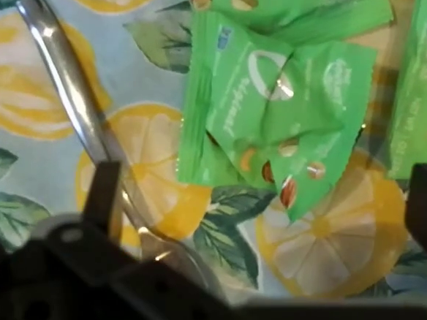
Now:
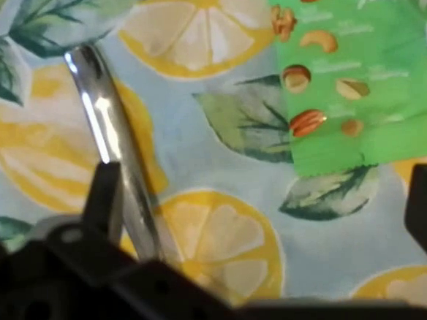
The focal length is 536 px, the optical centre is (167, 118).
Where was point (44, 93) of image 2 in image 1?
[5, 39]
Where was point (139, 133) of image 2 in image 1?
[84, 63]
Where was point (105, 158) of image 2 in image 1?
[60, 89]
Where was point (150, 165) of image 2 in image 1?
[95, 88]
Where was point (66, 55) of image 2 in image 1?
[18, 4]
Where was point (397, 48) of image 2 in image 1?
out of view
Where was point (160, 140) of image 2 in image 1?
[102, 66]
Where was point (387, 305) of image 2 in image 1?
on the gripper
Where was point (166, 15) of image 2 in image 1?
out of view
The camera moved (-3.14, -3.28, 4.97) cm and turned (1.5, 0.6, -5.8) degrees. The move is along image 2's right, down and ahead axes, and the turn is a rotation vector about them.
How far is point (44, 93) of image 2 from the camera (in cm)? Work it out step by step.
Match in image 1: (5, 39)
Lens distortion: small
With the camera's turn undone = (5, 39) rotated by (-1.5, -0.6, 5.8) degrees = (8, 37)
Shift in y = 37 - 93 = -56 px
Pixels from centre = 37 - 118 = -81 px
Depth = (focal length * move down - pixels from centre * move ahead) / shift = (536 * (-3.28) - (-81) * 4.97) / (-56) = (-1758.08 - (-402.57)) / (-56) = -1355.51 / (-56) = 24.2 cm
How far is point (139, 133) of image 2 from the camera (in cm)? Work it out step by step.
Match in image 1: (84, 63)
Lens distortion: small
With the camera's turn undone = (84, 63) rotated by (-1.5, -0.6, 5.8) degrees = (84, 69)
Shift in y = 69 - 133 = -64 px
Pixels from centre = 69 - 118 = -49 px
Depth = (focal length * move down - pixels from centre * move ahead) / shift = (536 * (-3.28) - (-49) * 4.97) / (-64) = (-1758.08 - (-243.53)) / (-64) = -1514.55 / (-64) = 23.7 cm
